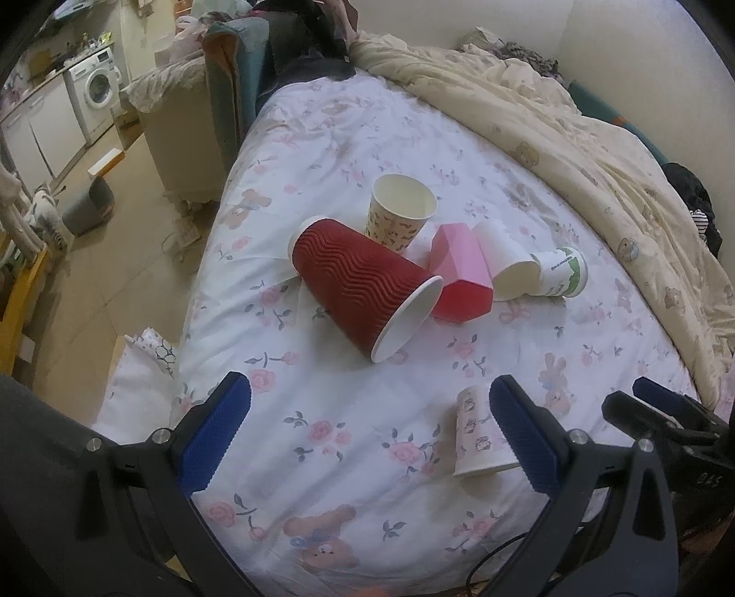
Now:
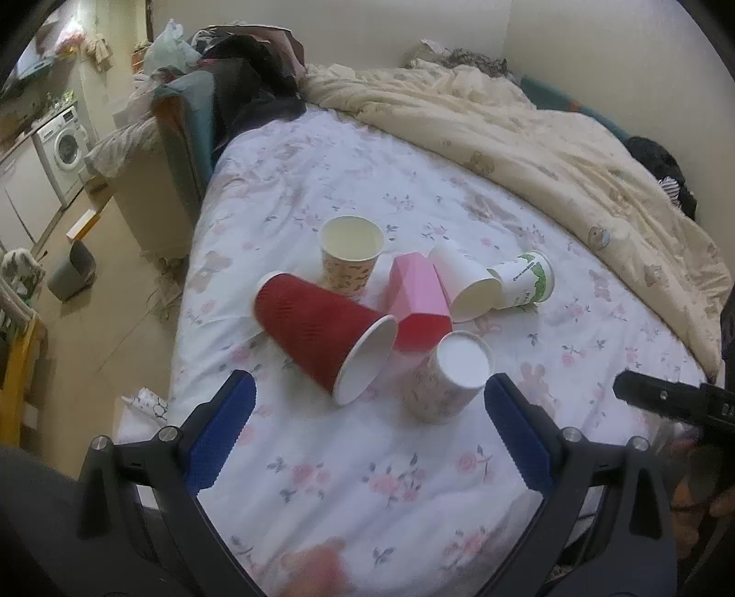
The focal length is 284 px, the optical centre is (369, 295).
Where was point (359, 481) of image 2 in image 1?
[379, 446]
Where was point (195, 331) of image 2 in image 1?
[223, 267]
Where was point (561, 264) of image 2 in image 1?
[590, 267]
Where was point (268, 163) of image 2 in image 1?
[316, 115]
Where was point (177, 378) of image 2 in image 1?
[196, 314]
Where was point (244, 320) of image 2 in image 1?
[278, 262]
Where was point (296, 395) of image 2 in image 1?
[323, 346]
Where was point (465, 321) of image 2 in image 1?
[499, 301]
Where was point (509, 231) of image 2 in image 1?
[546, 224]
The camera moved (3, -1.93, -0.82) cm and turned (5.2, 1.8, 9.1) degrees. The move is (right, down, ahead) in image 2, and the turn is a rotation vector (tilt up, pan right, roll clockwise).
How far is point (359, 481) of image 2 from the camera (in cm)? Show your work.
In image 1: (379, 446)
Lens distortion: too large to triangulate
Estimated depth ≈ 19.7 cm
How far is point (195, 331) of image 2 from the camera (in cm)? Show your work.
In image 1: (223, 267)
Lens distortion: too large to triangulate
Estimated depth ≈ 24.9 cm
